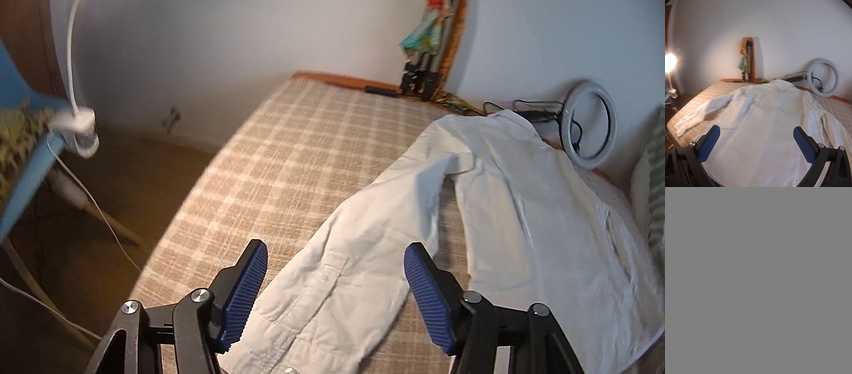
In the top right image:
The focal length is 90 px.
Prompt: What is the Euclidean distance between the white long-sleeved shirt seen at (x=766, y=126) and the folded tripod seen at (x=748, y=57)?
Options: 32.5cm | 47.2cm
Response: 47.2cm

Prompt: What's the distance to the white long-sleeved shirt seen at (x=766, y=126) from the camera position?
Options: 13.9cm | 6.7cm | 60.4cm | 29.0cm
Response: 29.0cm

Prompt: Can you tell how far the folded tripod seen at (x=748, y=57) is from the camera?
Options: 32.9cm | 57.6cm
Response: 57.6cm

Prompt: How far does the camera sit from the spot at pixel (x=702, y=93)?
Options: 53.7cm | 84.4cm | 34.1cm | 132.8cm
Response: 53.7cm

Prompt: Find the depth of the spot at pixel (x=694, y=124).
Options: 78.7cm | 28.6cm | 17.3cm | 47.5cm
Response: 28.6cm

